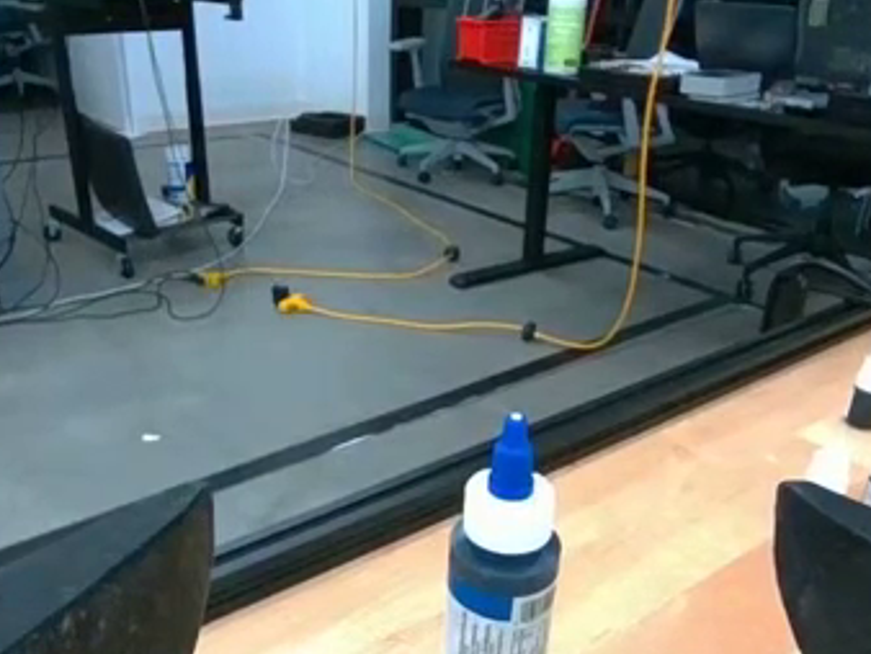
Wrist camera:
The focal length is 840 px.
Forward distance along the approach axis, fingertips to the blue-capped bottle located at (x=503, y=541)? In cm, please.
About 11.7 cm.
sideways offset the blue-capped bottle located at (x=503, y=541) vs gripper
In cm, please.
Right 1.3 cm.
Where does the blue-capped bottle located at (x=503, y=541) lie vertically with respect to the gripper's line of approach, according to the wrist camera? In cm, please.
Down 7.3 cm.
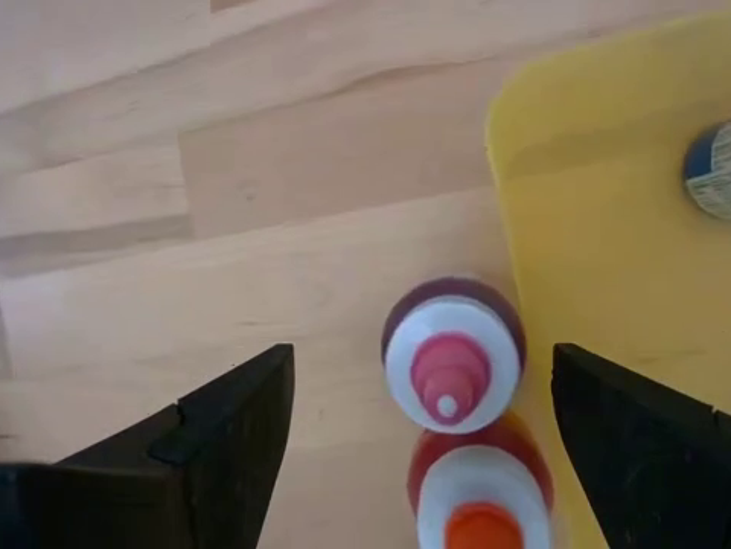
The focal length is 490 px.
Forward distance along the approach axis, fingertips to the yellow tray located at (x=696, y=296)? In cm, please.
About 7.1 cm.
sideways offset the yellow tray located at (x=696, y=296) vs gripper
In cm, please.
Right 11.3 cm.
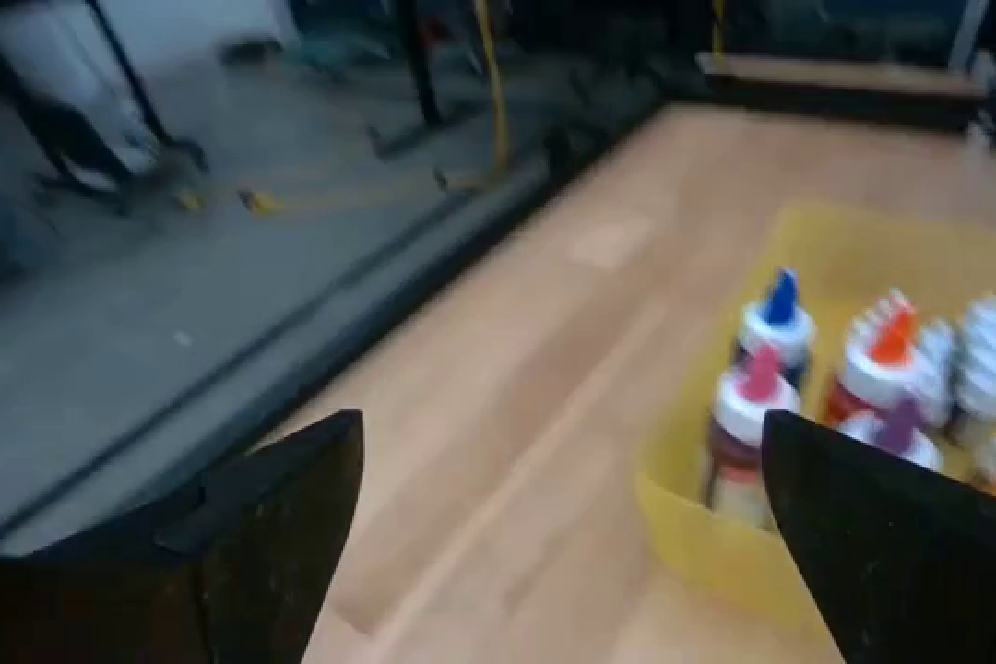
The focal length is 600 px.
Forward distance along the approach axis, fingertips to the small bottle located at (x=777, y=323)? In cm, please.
About 14.6 cm.
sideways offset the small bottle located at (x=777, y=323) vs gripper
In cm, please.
Right 10.4 cm.
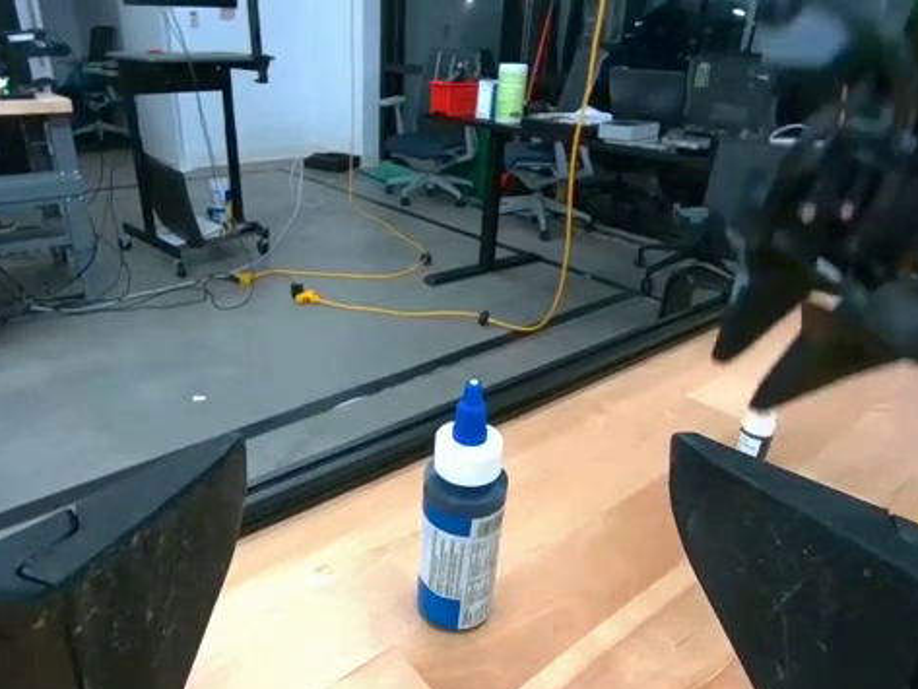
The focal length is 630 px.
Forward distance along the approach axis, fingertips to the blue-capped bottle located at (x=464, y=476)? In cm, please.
About 11.7 cm.
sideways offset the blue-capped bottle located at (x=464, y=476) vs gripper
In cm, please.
Right 1.3 cm.
